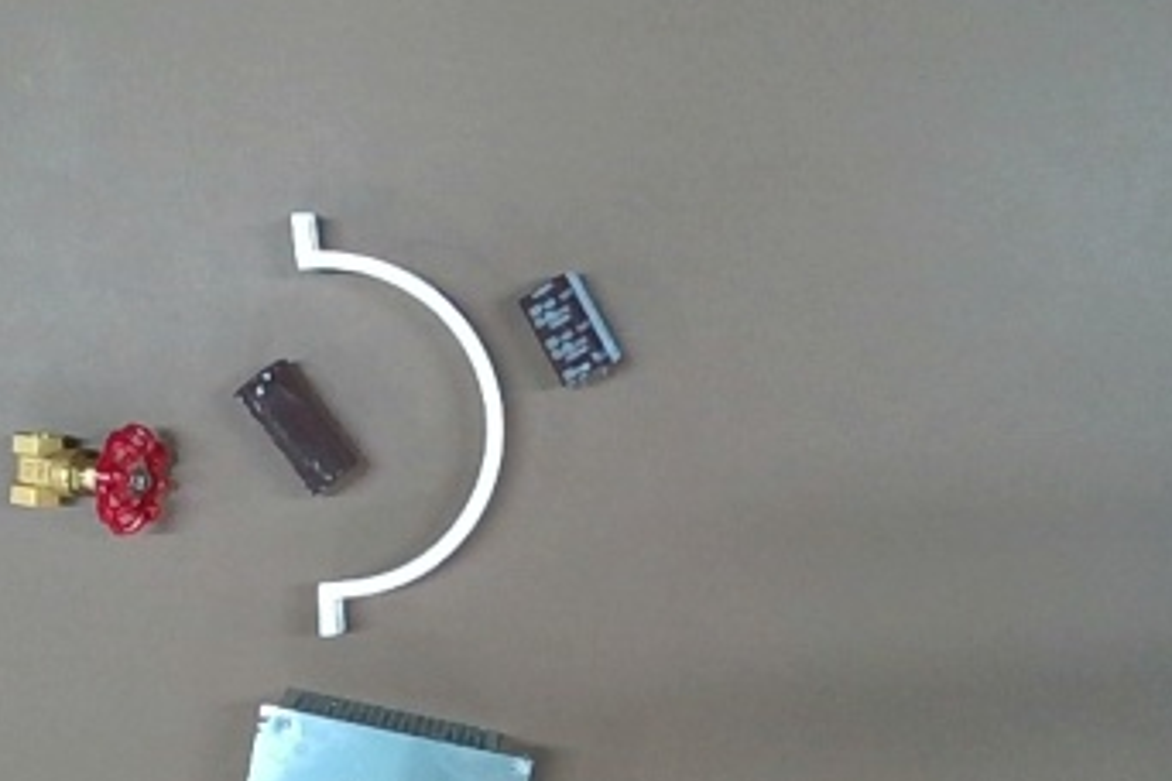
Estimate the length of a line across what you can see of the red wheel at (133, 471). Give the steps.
True size ≈ 4.9 cm
Opposite edges: (133, 426), (133, 532)
Size in pixels = 532 − 426 = 106 px
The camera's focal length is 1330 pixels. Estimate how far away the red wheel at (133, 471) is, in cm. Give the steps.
Distance from the camera = focal length × true size ÷ size in pixels = 1330 × 4.9 ÷ 106 = 61.5 cm
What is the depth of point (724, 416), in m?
0.628
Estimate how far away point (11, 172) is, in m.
0.633
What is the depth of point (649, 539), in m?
0.639
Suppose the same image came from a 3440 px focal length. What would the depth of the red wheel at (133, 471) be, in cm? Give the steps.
Distance from the camera = focal length × true size ÷ size in pixels = 3440 × 4.9 ÷ 106 = 159.0 cm
